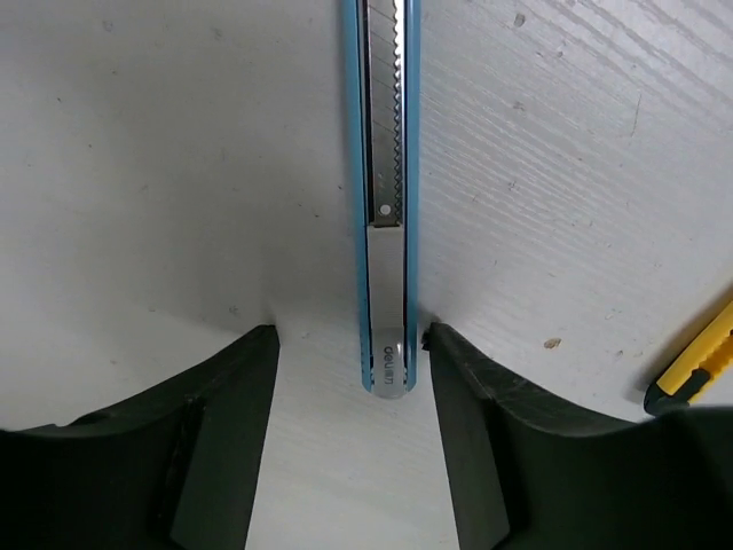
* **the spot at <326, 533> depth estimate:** 202 mm.
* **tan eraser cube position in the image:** Not in view.
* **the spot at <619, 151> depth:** 120 mm.
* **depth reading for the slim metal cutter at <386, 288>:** 131 mm.
